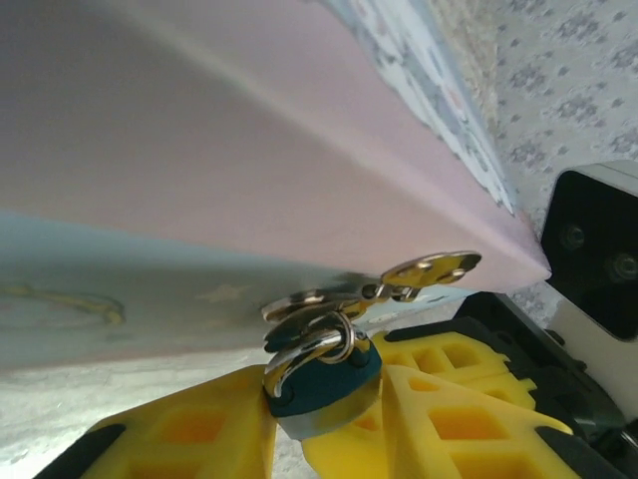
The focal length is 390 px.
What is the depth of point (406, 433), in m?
0.066
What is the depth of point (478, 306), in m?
0.160
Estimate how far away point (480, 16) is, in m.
0.486
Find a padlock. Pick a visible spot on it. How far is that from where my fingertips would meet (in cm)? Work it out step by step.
Where the fingertips would meet: at (329, 387), depth ≈ 9.3 cm
Padlock: at (322, 381), depth ≈ 7.8 cm
Ahead = object depth - fingertip depth = 7.8 - 9.3 = -1.5 cm
Right of the fingertips ≈ -0.2 cm
Down from the fingertips ≈ -0.7 cm
Total distance = √(ahead² + right² + down²) = √((-1.5)² + (-0.2)² + (-0.7)²) = 1.7 cm
